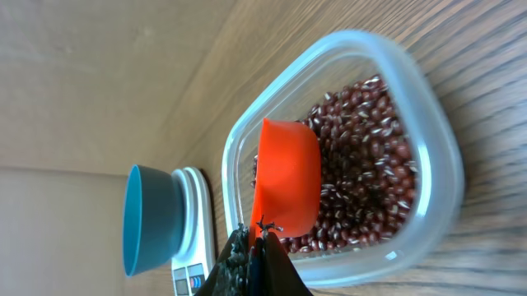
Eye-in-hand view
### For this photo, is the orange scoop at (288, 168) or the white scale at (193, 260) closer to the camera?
The orange scoop

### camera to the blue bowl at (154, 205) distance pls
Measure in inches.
14.1 in

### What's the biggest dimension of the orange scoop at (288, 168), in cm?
5.9 cm

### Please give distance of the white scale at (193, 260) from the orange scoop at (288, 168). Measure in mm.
334 mm

